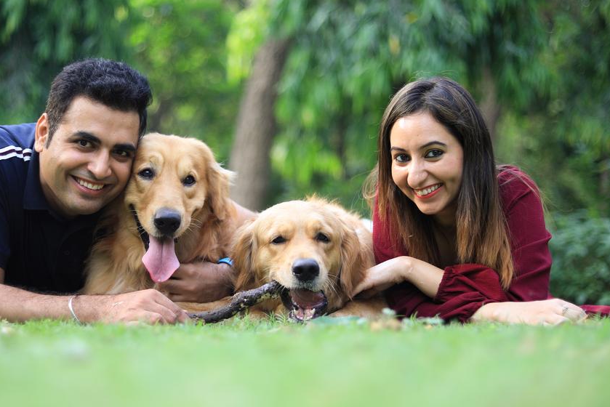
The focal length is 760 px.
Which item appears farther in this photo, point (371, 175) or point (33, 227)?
point (371, 175)

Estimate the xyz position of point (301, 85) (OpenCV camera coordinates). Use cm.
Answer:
(-5, -154, 992)

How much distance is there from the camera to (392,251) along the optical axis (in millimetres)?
5053

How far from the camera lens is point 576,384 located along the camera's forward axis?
6.41 ft

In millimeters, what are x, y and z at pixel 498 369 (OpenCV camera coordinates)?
(521, 449, 2091)

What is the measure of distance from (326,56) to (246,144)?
9.43 ft

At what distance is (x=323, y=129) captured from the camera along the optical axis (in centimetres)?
1132

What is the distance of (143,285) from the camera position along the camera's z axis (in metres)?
4.75

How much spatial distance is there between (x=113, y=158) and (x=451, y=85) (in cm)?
216

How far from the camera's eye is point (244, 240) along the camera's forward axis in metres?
4.81

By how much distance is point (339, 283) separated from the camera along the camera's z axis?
474 centimetres

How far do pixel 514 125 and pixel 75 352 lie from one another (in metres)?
12.1

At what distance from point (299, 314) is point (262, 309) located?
1.05 ft

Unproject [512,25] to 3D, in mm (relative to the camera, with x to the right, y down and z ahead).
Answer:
(2534, -2188, 9462)

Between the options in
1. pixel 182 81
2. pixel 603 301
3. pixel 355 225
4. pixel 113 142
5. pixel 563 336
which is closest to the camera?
pixel 563 336

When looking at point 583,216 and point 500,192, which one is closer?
point 500,192

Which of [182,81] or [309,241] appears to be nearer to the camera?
[309,241]

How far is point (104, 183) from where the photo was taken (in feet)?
14.9

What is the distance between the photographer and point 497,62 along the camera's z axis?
9503 mm

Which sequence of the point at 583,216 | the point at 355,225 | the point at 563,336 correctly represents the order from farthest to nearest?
the point at 583,216, the point at 355,225, the point at 563,336

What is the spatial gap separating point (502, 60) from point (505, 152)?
19.6ft

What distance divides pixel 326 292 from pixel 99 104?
1779 millimetres

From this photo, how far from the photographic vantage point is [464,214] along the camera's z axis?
4675 millimetres
